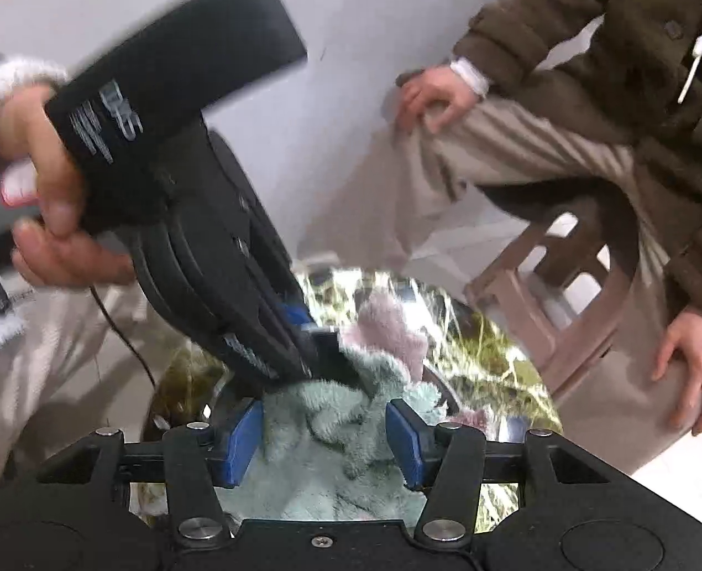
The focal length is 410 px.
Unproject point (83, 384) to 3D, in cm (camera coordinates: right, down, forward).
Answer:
(-51.4, 18.6, 66.0)

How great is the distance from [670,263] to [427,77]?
16.94 inches

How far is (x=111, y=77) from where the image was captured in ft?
0.30

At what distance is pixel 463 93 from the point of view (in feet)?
1.77

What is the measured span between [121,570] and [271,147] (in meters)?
0.74

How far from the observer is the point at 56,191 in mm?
106

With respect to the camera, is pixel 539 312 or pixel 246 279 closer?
pixel 246 279

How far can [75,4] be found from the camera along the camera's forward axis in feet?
1.13

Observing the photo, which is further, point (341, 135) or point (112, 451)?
point (341, 135)

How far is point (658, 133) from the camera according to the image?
447mm

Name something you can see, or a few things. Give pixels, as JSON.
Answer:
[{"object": "cloth", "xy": [330, 480]}]

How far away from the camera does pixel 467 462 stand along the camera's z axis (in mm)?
80

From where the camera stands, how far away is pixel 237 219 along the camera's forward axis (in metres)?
0.16

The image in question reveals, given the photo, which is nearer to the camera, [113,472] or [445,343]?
[113,472]

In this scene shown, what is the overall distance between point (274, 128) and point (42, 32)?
0.42 m

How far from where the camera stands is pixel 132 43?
8.7 cm

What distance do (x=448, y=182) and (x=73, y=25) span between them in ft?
1.95

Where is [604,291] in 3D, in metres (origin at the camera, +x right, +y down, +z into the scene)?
(0.474, 0.004, 0.669)
